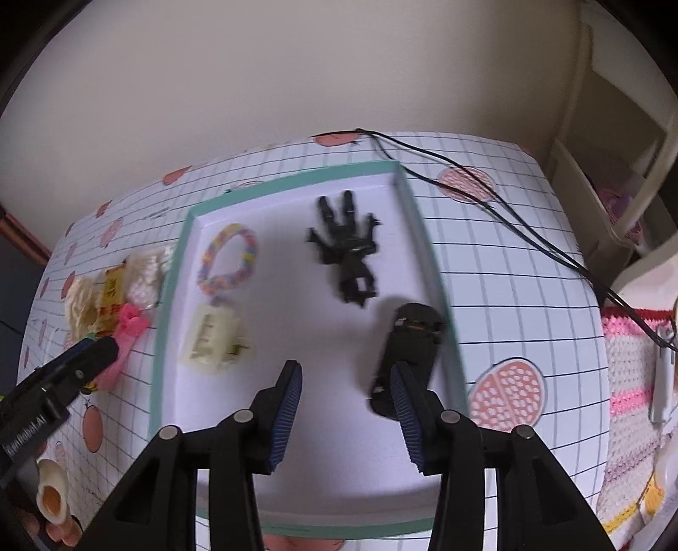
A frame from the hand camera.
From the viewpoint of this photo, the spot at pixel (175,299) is 21.1 cm away.
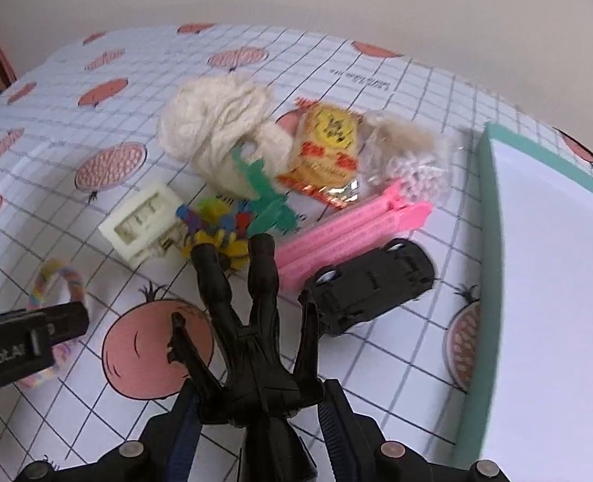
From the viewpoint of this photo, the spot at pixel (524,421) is 14.0 cm away.
